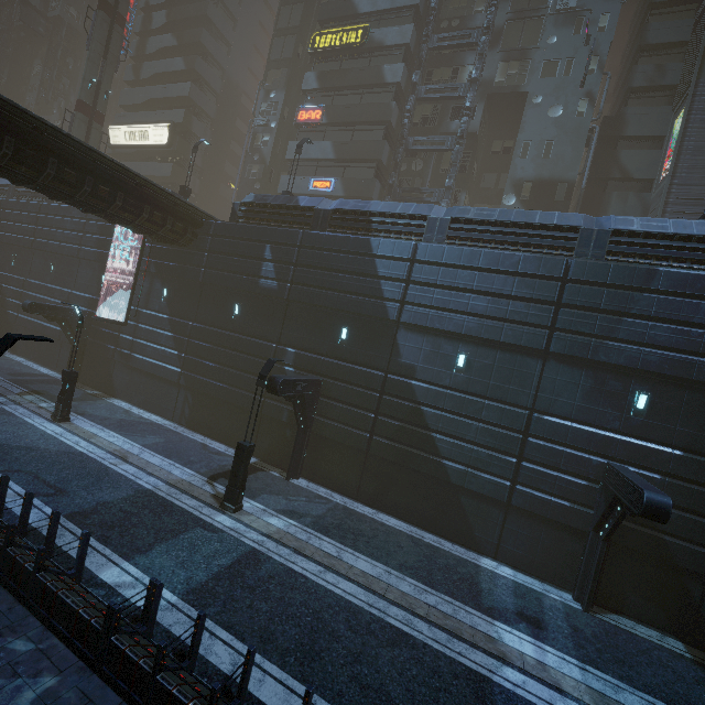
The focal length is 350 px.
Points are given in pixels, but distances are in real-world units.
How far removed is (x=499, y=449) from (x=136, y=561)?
12.4m

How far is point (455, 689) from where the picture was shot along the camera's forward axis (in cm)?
777

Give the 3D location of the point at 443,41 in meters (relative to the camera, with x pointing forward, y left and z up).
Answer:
(29.89, -7.71, 26.39)

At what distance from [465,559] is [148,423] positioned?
17.1 m

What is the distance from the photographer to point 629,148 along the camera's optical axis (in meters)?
25.2

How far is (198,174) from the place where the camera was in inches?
1672

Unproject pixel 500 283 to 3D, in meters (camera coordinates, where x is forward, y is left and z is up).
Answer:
(14.12, -5.93, 2.76)

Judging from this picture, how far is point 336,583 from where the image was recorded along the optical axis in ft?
33.6

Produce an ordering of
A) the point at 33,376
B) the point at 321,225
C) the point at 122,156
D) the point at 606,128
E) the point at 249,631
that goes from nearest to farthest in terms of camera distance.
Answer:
the point at 249,631 → the point at 321,225 → the point at 33,376 → the point at 606,128 → the point at 122,156

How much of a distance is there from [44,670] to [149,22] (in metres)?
60.5

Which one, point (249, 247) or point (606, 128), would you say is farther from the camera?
point (606, 128)

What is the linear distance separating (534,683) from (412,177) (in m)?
30.5

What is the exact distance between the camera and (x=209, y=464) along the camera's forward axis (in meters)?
16.2

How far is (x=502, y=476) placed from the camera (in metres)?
13.6

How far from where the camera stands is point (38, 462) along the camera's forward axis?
42.3 ft

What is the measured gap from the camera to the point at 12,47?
5653 centimetres

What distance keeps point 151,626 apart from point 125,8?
157ft

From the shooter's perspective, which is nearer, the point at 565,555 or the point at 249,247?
the point at 565,555

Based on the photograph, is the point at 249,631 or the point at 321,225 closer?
the point at 249,631

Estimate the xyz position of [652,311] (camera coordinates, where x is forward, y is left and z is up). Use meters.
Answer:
(12.18, -10.37, 1.43)

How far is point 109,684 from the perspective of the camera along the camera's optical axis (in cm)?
620

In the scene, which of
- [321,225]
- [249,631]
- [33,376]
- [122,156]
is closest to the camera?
[249,631]

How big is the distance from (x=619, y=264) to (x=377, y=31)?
2812 cm
